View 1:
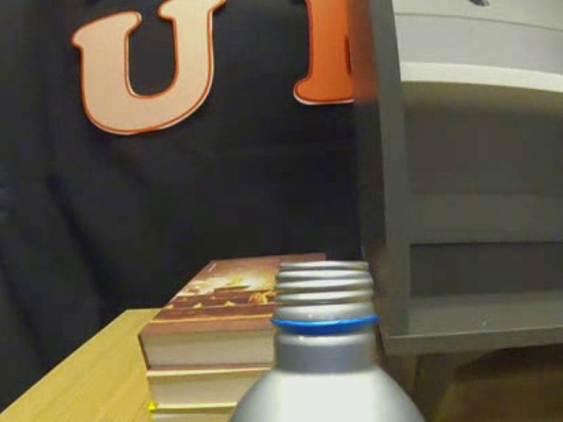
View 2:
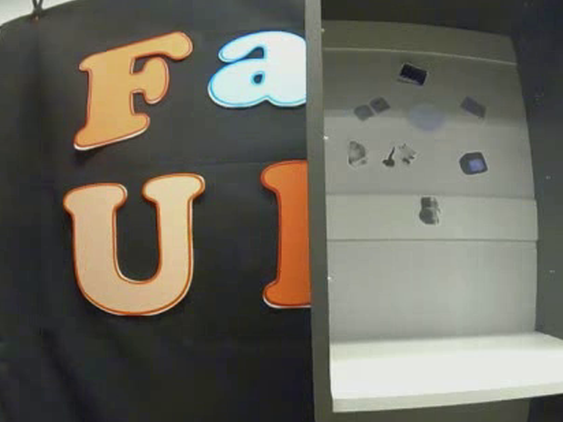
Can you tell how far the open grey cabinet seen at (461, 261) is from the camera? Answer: Approximately 64.8 cm.
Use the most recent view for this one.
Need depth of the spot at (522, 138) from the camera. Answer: The camera is 68.3 cm from the spot at (522, 138).
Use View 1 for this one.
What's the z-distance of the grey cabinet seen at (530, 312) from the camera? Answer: Approximately 30.0 cm.
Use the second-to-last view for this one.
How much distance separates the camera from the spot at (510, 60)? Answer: About 53.5 cm.
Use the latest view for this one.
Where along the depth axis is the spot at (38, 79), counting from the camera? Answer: 95.7 cm, roughly.
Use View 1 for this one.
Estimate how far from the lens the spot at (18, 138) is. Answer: 82.0 cm.
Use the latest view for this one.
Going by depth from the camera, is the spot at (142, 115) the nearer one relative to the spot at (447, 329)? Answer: Nope.
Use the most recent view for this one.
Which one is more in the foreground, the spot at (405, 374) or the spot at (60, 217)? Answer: The spot at (405, 374) is closer.
